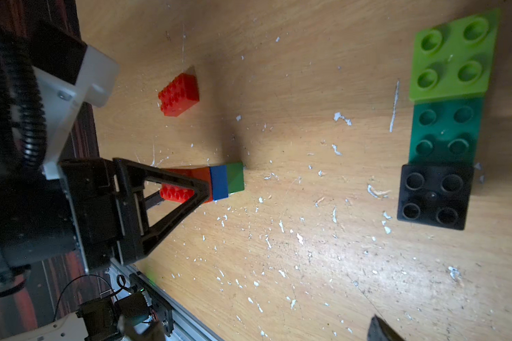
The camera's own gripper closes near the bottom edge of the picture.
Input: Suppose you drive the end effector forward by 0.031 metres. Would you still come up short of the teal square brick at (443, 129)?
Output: Yes.
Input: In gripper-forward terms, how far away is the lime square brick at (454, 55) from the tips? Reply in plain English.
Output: About 0.064 metres.
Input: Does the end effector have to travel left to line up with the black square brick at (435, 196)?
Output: No.
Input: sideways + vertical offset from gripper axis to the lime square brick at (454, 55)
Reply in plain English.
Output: Needs 0.090 metres right and 0.097 metres up to point at the lime square brick at (454, 55).
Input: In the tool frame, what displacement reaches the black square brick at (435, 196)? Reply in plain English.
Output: The hand-frame displacement from the fingertips to the black square brick at (435, 196) is 0.092 metres right, 0.035 metres up and 0.049 metres forward.
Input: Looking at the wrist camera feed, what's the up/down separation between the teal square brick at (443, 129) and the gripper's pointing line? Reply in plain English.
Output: Offset is 0.064 metres up.
